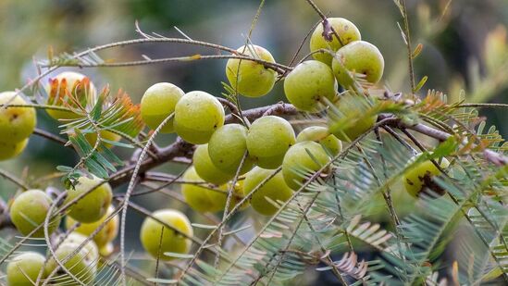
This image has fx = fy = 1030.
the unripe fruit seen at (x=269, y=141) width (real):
1.0 in
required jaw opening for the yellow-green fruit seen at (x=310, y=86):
1.0 in
